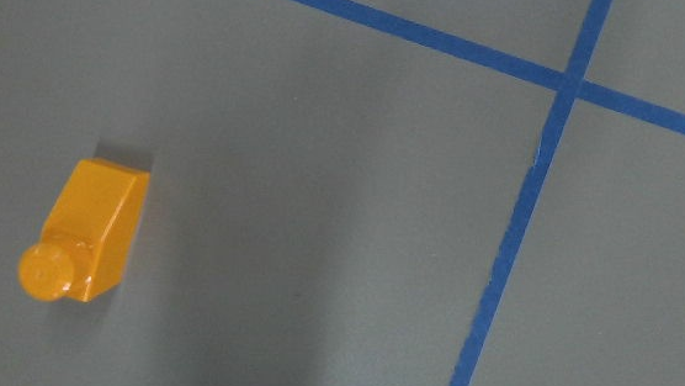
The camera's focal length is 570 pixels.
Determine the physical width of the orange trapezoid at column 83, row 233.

4.4 centimetres

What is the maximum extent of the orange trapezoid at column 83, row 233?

6.8 centimetres

